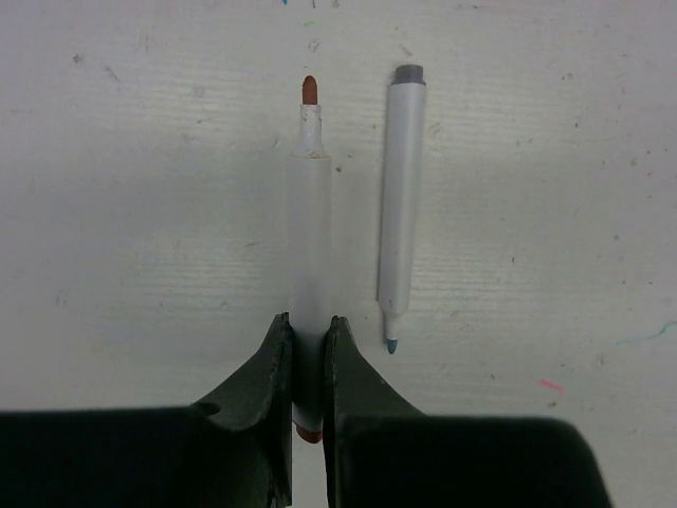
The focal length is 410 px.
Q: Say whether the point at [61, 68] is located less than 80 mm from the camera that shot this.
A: no
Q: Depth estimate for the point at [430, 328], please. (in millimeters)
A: 177
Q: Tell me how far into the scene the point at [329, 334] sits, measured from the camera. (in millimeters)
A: 125
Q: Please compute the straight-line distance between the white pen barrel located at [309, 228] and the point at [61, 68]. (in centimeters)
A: 11.7
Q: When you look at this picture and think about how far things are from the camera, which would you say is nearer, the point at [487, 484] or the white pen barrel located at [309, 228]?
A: point at [487, 484]
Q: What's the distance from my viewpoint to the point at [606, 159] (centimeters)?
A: 16.3
